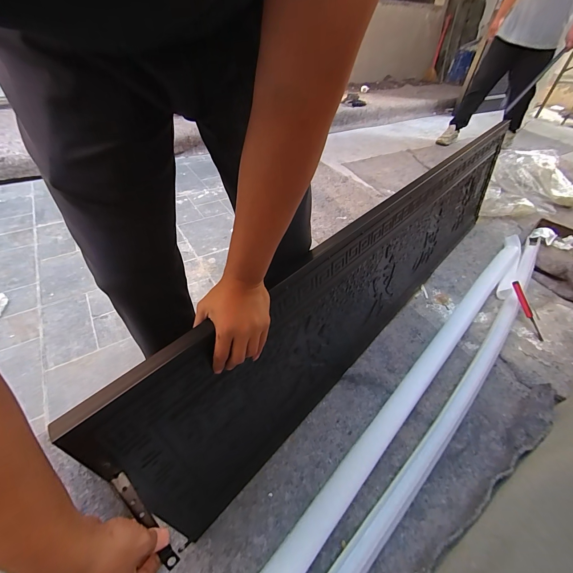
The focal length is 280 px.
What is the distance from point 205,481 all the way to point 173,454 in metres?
0.142

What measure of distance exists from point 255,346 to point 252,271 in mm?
115

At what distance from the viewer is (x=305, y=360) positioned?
0.650 meters

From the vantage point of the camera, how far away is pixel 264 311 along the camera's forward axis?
41.9 centimetres

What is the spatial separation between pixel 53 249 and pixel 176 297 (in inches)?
44.58

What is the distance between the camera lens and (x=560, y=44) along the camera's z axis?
1.816 metres

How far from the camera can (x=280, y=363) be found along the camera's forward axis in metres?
0.571

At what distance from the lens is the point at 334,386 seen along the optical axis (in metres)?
0.865

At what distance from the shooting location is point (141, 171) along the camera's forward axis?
0.390 metres

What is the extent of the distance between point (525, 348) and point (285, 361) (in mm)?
883

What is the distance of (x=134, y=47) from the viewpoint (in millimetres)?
300

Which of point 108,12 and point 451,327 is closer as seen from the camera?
point 108,12

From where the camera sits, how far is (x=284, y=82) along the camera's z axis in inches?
9.66

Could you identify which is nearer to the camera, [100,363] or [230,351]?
[230,351]

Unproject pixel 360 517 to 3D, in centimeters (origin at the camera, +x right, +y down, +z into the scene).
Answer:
(16.7, 52.3, 63.2)

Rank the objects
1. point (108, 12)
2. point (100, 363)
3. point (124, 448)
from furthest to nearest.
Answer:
point (100, 363)
point (124, 448)
point (108, 12)

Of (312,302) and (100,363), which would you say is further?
(100,363)

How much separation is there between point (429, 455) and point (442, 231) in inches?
31.02

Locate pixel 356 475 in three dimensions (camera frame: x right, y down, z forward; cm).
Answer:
(15.9, 42.9, 63.2)

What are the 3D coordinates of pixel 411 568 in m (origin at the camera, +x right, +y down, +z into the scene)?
(0.250, 0.563, 0.559)

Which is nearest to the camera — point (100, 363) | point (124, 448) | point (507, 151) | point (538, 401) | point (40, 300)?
point (124, 448)

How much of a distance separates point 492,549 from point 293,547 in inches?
13.35

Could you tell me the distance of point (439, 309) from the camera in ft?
3.657
